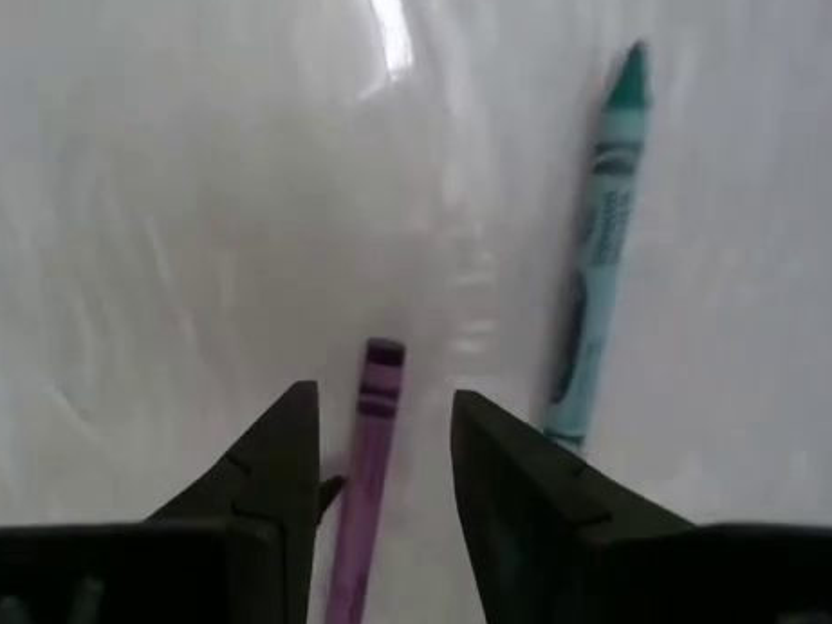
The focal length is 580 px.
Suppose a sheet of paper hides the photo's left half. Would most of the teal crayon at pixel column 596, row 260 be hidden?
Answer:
no
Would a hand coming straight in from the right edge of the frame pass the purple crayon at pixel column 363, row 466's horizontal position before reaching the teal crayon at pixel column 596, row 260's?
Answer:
no
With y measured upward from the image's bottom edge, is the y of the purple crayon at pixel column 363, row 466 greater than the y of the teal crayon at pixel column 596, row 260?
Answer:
no
